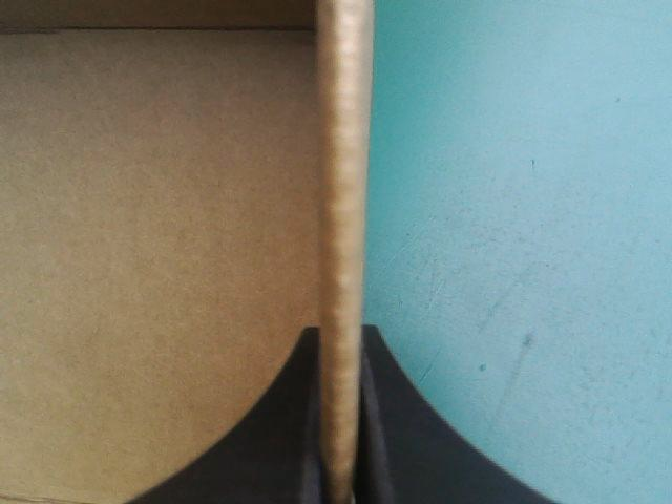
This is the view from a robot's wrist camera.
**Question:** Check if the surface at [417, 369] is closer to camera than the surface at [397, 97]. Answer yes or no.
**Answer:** yes

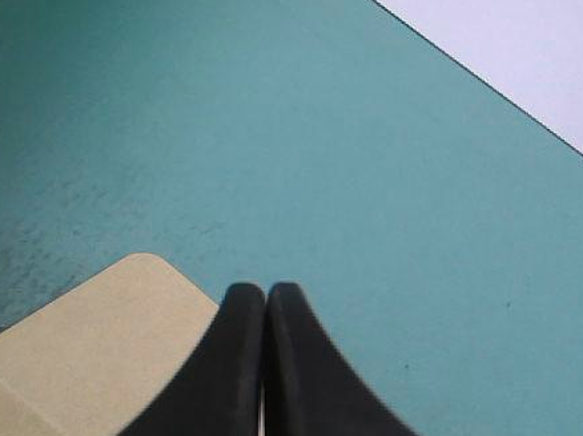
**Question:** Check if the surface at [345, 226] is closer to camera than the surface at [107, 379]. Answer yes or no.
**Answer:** no

